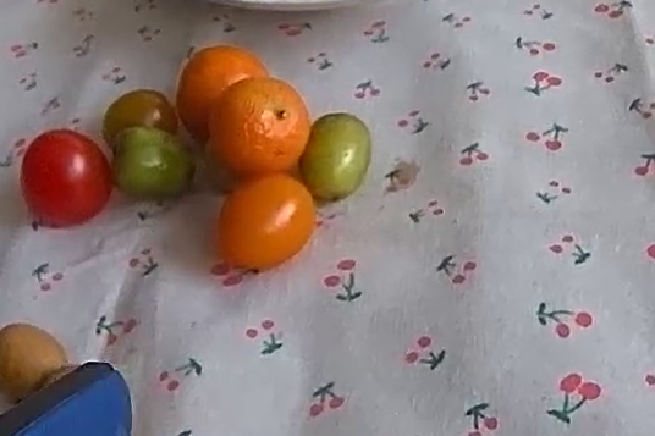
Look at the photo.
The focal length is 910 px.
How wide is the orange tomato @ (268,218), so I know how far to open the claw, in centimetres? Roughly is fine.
3
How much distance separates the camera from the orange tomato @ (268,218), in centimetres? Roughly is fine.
31
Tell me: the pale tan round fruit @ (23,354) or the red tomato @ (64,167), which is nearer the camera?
pale tan round fruit
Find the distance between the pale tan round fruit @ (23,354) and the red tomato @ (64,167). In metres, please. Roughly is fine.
0.08
